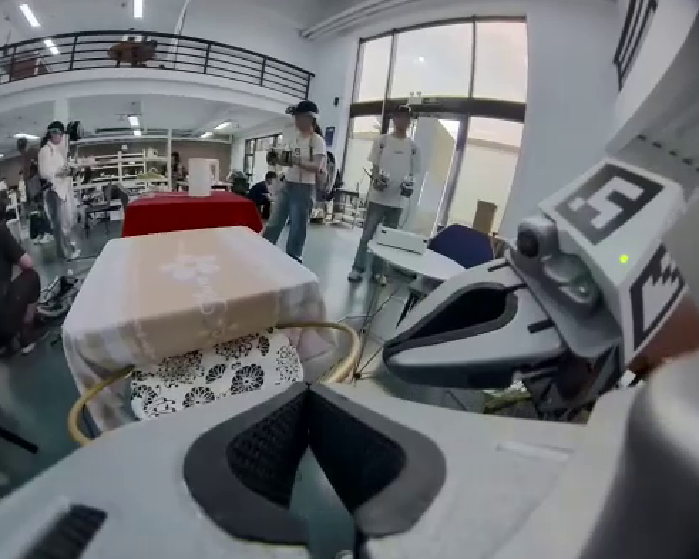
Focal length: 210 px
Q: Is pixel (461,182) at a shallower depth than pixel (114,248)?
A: Nope
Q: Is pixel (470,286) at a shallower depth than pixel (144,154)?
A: Yep
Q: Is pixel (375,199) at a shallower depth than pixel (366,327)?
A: Nope
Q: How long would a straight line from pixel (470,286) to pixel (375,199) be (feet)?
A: 6.8 feet
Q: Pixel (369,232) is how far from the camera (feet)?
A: 7.2 feet
